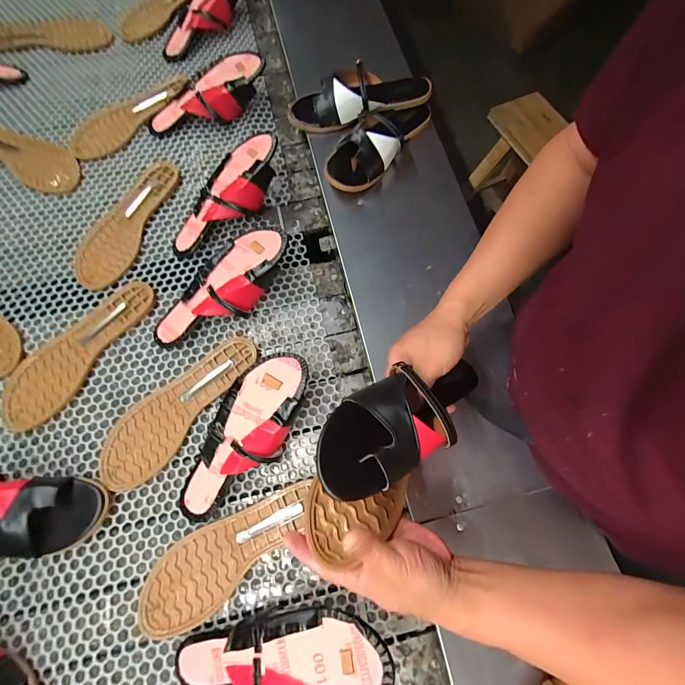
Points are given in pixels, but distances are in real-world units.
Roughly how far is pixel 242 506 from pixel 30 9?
124.4 centimetres

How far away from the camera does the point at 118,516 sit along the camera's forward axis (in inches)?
17.96

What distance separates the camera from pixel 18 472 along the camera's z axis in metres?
0.469

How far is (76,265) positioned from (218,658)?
23.47 inches

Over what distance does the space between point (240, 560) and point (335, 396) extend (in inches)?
9.48

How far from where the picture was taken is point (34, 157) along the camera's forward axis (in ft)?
2.085

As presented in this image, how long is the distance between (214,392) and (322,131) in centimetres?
51.3

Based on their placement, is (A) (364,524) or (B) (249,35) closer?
(A) (364,524)

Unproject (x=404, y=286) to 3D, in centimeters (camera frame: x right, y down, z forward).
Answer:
(10.0, -9.0, 56.0)

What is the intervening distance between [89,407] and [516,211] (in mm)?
608

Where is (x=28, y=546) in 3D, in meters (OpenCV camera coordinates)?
(-0.378, 0.246, 0.417)

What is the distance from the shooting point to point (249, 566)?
43.3 cm

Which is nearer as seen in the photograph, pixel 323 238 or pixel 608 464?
pixel 608 464

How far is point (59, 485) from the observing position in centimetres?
44.4

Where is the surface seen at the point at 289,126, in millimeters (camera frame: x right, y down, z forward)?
(-103, -419, 670)

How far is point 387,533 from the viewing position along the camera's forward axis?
0.341 meters

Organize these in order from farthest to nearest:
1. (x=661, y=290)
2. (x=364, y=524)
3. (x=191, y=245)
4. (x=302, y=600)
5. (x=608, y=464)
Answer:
(x=191, y=245)
(x=302, y=600)
(x=364, y=524)
(x=608, y=464)
(x=661, y=290)

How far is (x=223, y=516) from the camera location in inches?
18.00

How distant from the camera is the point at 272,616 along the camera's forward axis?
0.385 meters

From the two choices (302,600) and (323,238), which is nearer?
(302,600)

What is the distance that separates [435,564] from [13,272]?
2.429ft

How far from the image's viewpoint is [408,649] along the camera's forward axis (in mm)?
414

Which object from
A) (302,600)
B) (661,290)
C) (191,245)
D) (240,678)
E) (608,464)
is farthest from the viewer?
(191,245)
